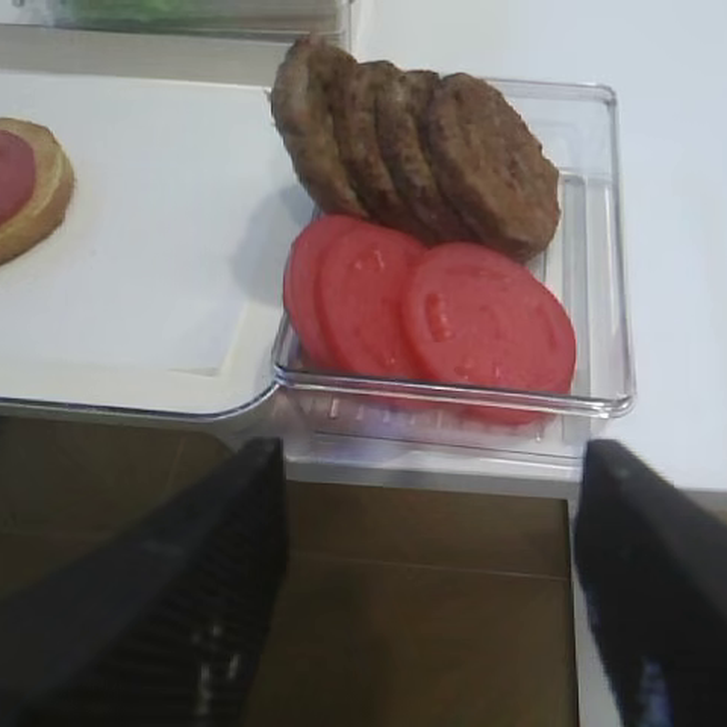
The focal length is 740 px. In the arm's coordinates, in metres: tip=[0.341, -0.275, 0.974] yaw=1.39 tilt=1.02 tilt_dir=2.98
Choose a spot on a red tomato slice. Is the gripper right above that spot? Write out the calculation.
Red tomato slice: at (365, 265)
Going straight down, the gripper lands at: (444, 694)
Gap right in the picture ≈ -0.030 m
Gap up in the picture ≈ 0.146 m
Picture right, in the arm's axes = (cos(yaw), sin(yaw)) = (cos(1.39), sin(1.39)) = (0.180, 0.984)
Picture up, in the arm's axes = (-sin(yaw), cos(yaw)) = (-0.984, 0.180)
Move = gap right * picture right + gap up * picture up = -0.030 * (0.180, 0.984) + 0.146 * (-0.984, 0.180) = (-0.149, -0.003) m
Target = tip + move = (0.341, -0.275) + (-0.149, -0.003) = (0.192, -0.278) m
Length of the move = sqrt((-0.149)^2 + (-0.003)^2) = 0.149 m
Lined up (within 0.02 m)? 0.149 >= 0.02, so no
